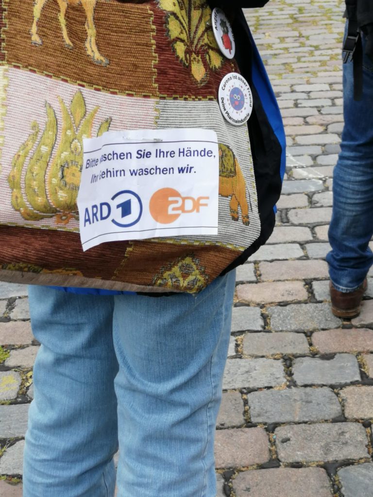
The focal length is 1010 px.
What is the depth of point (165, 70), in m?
1.051
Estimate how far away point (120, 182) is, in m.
1.064
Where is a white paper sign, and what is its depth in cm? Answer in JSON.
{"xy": [148, 185], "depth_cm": 106.7}
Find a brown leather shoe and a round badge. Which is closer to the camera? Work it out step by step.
Brown leather shoe: pixel (347, 301), depth ~ 218.7 cm
Round badge: pixel (235, 99), depth ~ 109.8 cm
Comparison: 109.8 < 218.7
Closer: round badge
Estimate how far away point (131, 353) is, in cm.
118.5
